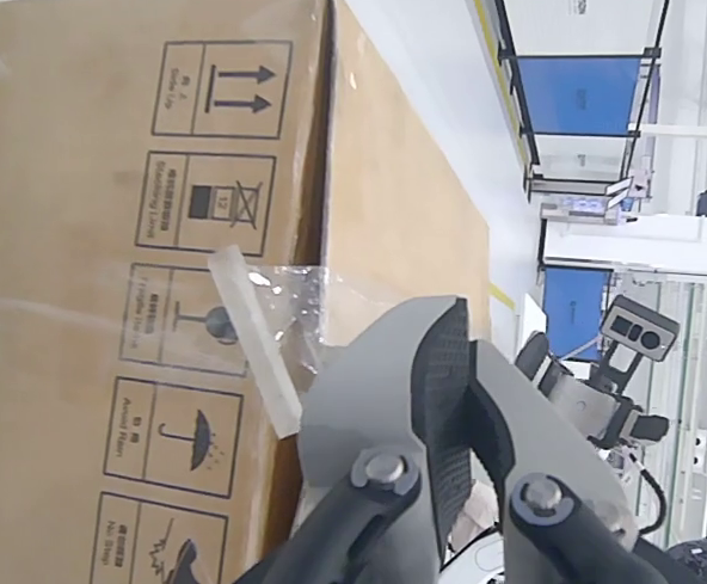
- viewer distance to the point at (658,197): 577 cm
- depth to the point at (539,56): 398 cm
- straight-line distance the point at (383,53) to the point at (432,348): 238 cm
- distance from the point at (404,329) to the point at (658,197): 660 cm
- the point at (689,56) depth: 543 cm
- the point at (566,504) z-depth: 8 cm
